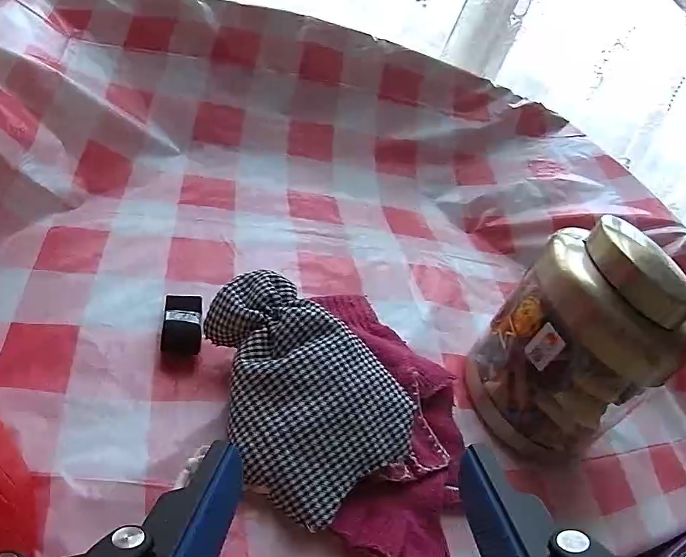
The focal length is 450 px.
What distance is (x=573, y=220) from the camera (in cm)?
51.2

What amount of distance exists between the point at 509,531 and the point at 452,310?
1.147 ft

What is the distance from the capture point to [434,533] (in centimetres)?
23.8

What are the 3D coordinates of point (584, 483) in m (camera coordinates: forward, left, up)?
(0.306, -0.199, -0.163)

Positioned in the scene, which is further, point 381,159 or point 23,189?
point 381,159

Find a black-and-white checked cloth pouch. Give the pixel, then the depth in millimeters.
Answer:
[315, 403], 242 millimeters

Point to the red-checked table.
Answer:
(208,167)

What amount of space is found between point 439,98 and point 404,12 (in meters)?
0.14

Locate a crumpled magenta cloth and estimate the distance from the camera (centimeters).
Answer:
(415,470), 26.0 centimeters

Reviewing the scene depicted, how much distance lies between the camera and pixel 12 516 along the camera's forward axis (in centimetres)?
13.7

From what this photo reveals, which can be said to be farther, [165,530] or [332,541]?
[332,541]

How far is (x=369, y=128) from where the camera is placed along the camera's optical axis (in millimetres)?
563

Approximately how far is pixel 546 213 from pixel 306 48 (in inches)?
14.49

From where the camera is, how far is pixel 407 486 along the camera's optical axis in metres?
0.25

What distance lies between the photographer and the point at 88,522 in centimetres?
18.4

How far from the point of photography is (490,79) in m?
0.66

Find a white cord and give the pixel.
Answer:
[194, 462]

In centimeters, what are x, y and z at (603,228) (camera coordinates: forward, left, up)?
(26.5, -17.2, 3.7)

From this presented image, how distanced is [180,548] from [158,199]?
38.9 cm

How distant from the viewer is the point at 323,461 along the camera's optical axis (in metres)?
0.23

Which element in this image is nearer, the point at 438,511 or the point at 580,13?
the point at 438,511

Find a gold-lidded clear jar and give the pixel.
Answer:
(584, 345)
